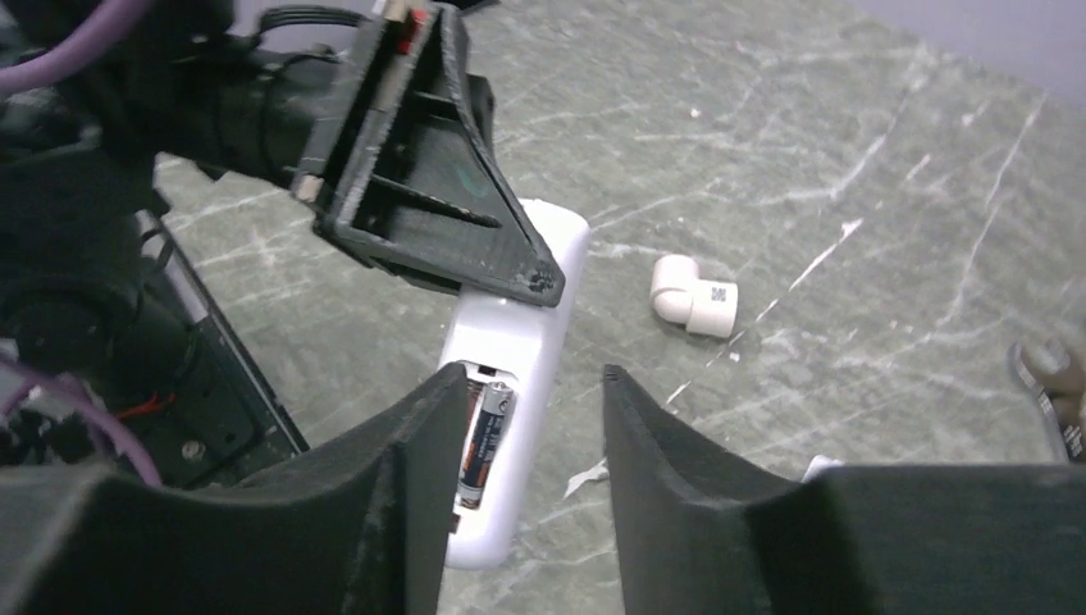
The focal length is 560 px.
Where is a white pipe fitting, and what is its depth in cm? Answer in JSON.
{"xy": [696, 301], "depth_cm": 37.2}
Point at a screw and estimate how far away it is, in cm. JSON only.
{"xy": [194, 447], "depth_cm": 34.4}
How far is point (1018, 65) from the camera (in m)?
0.541
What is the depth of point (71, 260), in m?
0.266
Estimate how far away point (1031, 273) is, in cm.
41.9
